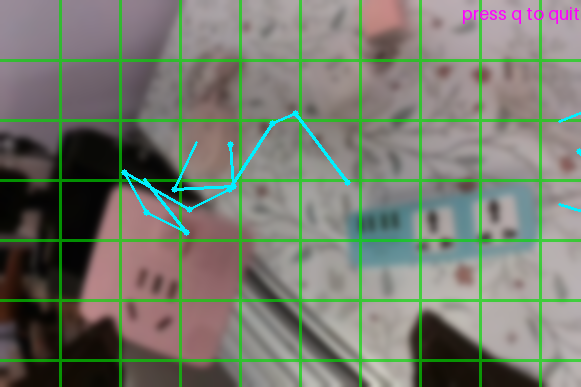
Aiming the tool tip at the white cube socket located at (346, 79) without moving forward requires 71 mm right and 34 mm up.
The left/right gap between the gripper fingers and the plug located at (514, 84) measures 184 mm right.
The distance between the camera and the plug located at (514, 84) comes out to 199 mm.
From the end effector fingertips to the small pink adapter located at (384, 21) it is 290 mm.
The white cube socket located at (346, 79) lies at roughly 276 mm from the camera.
